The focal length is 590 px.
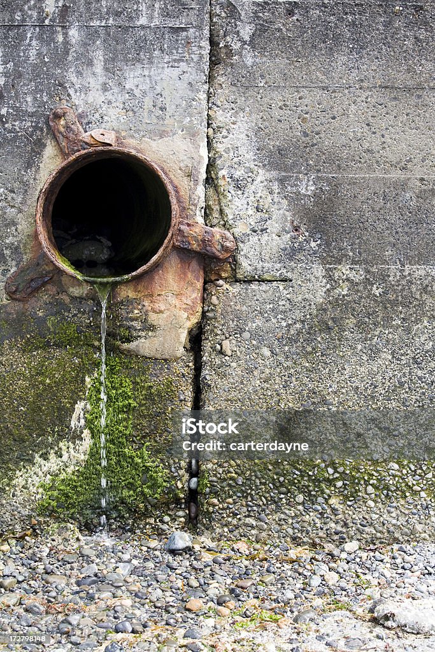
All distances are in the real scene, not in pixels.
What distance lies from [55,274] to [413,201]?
5.88 feet

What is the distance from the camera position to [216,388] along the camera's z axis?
9.53ft

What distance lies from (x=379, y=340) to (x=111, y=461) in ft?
4.78

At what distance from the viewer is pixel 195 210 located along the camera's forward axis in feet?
9.42

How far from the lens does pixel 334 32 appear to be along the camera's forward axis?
2904 millimetres

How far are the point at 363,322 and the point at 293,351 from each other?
0.38 meters

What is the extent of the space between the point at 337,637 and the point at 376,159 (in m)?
2.14

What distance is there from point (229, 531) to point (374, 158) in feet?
6.44

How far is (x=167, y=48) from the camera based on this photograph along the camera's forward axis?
113 inches

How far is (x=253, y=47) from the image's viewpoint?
290 centimetres

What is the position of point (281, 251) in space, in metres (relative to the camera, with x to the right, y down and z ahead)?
(0.31, -0.37, 2.91)

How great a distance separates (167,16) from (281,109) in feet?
2.34

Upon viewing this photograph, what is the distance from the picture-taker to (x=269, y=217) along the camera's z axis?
9.53 feet

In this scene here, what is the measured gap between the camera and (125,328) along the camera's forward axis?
9.52 feet

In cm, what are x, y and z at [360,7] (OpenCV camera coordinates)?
(71, -158, 291)

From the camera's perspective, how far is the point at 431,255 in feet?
9.56

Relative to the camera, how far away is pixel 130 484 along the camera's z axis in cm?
291

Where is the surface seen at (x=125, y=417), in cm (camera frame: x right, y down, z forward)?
(-46, 45, 292)
